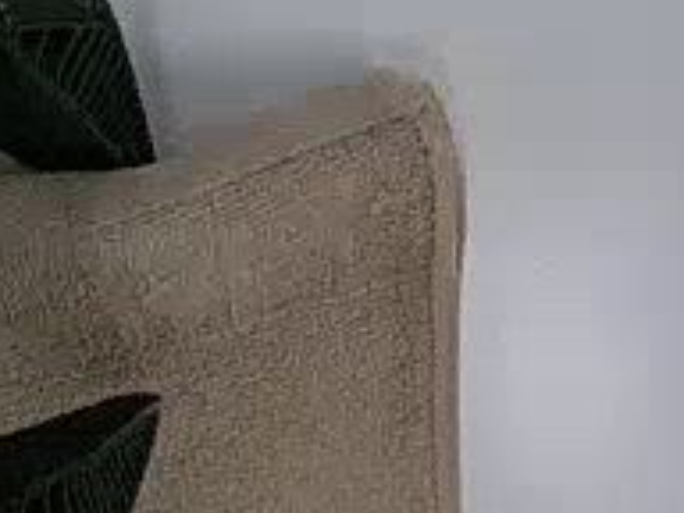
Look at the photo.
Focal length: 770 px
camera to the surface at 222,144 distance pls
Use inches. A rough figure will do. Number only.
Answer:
8
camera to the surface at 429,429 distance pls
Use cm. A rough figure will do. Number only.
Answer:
25
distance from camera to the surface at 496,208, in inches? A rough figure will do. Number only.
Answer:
9
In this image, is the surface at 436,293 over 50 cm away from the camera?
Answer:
No
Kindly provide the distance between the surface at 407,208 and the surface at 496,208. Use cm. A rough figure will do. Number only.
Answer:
3
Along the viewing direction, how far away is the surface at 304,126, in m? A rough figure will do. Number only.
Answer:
0.20
